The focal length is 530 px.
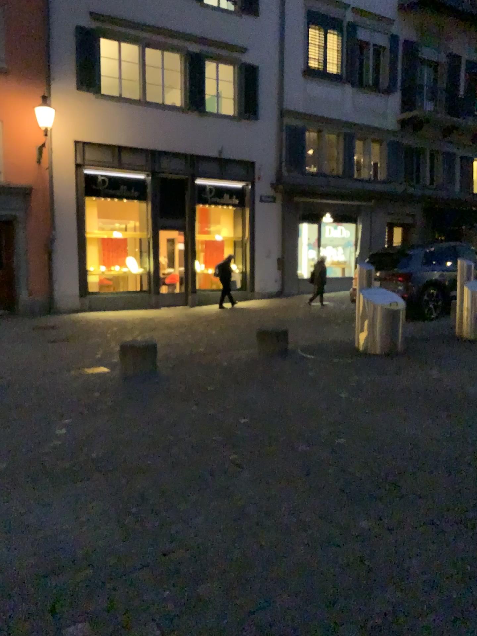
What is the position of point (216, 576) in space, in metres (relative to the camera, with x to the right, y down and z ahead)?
(-0.09, 1.13, 2.27)

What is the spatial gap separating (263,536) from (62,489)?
1.35m

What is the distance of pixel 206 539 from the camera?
258 cm

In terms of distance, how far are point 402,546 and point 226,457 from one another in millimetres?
1543

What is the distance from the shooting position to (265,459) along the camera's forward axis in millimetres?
3684

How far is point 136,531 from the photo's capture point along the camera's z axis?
2.68 metres

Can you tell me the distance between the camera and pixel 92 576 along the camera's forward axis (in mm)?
2289

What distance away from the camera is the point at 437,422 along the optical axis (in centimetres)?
431

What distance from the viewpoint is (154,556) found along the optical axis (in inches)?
96.0

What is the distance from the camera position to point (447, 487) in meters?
3.12

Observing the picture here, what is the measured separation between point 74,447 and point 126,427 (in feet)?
1.92

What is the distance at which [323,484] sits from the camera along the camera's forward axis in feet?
10.5

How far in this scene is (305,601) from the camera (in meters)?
2.08

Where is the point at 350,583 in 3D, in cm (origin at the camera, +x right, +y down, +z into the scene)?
(46, 112, 219)

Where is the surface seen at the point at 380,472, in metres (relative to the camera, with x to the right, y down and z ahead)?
(0.90, 1.02, 3.37)
